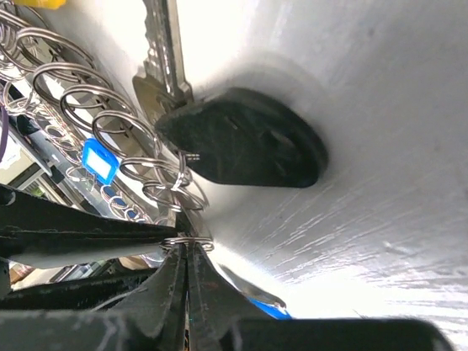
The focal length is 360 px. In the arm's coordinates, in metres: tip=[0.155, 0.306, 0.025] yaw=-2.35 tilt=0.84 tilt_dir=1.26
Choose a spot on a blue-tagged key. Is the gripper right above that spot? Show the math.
Blue-tagged key: pixel (101, 163)
Where the gripper would land: (213, 222)
Offset right in the picture ≈ -0.057 m
Offset up in the picture ≈ -0.005 m (measured in the arm's xy plane; from this camera angle, the point appears above the landing spot)
Picture right, in the arm's axes = (cos(yaw), sin(yaw)) = (cos(-2.35), sin(-2.35)) = (-0.703, -0.711)
Picture up, in the arm's axes = (-sin(yaw), cos(yaw)) = (0.711, -0.703)
Move = offset right · picture right + offset up · picture up = -0.057 · (-0.703, -0.711) + (-0.005) · (0.711, -0.703) = (0.037, 0.044) m
Target = tip + move = (0.155, 0.306) + (0.037, 0.044) = (0.192, 0.350) m
Distance to move = √(0.037² + 0.044²) = 0.057 m
Lined up (within 0.02 m)? 0.057 ≥ 0.02, so no
